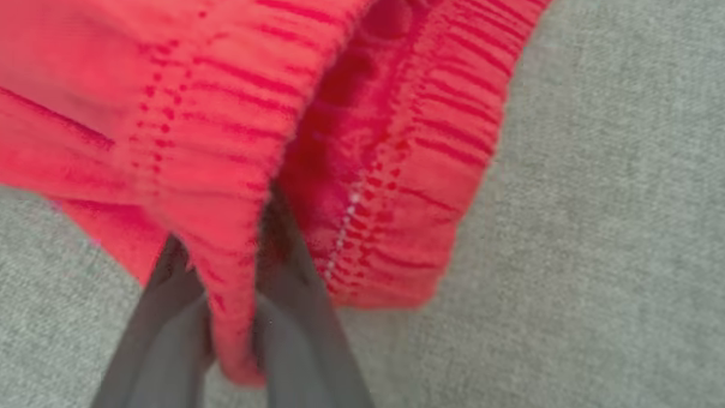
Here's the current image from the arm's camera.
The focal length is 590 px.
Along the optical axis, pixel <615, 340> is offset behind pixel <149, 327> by 4.4 centimeters.
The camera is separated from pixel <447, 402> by 11.0 centimeters.
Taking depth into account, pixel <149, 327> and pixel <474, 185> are 6.8 centimeters apart.
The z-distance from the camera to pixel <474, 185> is 11.6 centimeters.
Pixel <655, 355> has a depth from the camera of 11.2 centimeters.
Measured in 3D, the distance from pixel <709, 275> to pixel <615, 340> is 2.1 centimeters.
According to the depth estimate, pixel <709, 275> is 11.7 centimeters from the camera.
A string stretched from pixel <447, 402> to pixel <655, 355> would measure 3.6 centimeters.
